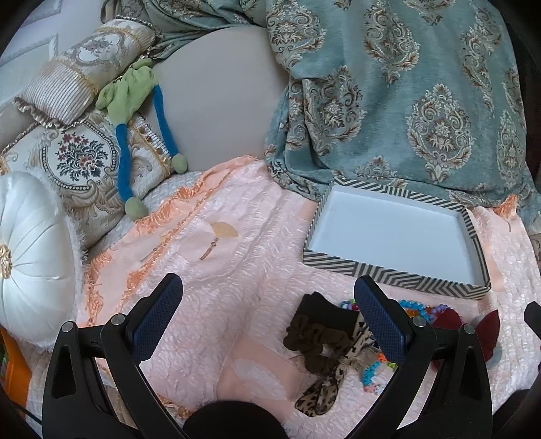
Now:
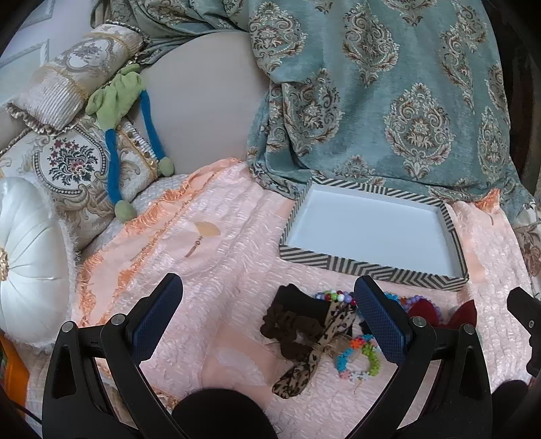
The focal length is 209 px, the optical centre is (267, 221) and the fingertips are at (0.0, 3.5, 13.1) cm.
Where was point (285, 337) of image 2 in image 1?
[311, 350]
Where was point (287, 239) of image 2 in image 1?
[310, 244]
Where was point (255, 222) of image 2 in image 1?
[276, 224]
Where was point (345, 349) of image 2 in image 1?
[372, 362]
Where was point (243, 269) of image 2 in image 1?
[264, 275]
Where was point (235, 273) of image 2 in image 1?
[255, 279]
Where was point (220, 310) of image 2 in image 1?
[240, 319]
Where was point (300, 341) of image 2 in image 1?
[326, 354]
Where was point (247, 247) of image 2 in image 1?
[267, 251]
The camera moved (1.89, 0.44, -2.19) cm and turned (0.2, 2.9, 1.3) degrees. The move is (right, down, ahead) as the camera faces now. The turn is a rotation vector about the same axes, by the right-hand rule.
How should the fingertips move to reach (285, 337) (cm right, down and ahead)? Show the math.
In image 1: (311, 350)
Lens distortion: too large to triangulate
Depth ≈ 20.9 cm
Right of the camera ≈ 2.0 cm
Down from the camera ≈ 13.1 cm
Offset = (right, down, depth) - fingertips = (2.0, 13.1, 20.9) - (0.0, 3.5, 13.1) = (2.0, 9.6, 7.8) cm
Would the fingertips close on that exact spot? no
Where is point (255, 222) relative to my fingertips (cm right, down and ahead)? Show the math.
In image 1: (276, 224)
Lens distortion: small
Corrected for the turn = (276, 224) rotated by (-0.2, -2.9, -1.3) degrees = (265, 225)
Parallax in x = 265 - 255 = 10 px
Pixels from centre = 265 - 267 = -2 px
Depth = (focal length × move right - pixels from centre × move ahead) / parallax = (209 × 1.89 - (-2) × (-2.19)) / 10 = (395.01 - 4.38) / 10 = 390.63 / 10 = 39.1 cm
Right of the camera = (x - centre x) × depth / focal length = (255 - 267) × 39.1 / 209 = -2.2 cm
Down from the camera = (y - centre y) × depth / focal length = (222 - 221) × 39.1 / 209 = 0.2 cm
Offset = (right, down, depth) - fingertips = (-2.2, 0.2, 39.1) - (0.0, 3.5, 13.1) = (-2.2, -3.3, 26.0) cm
Would the fingertips close on that exact spot? no
